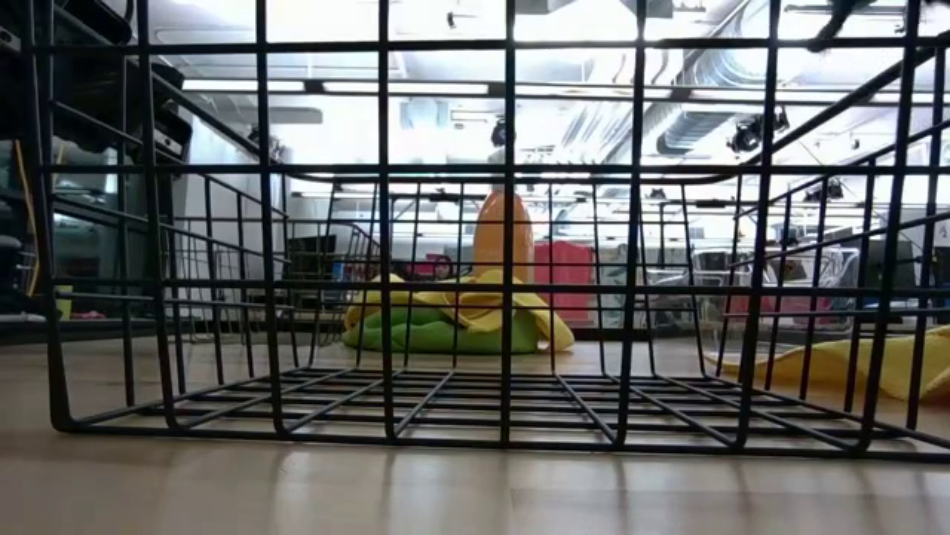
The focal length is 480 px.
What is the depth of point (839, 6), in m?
0.452
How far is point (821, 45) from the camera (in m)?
0.459
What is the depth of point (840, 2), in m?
0.450
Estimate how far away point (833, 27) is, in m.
0.446
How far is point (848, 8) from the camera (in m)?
0.448
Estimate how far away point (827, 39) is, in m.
0.455
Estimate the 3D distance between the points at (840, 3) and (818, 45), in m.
0.039
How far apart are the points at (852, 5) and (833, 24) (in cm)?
3.7
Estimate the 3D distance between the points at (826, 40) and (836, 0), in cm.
3.6
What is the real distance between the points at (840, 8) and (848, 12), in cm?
0.9
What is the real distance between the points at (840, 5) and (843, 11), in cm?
1.5
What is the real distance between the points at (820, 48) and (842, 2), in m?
0.041
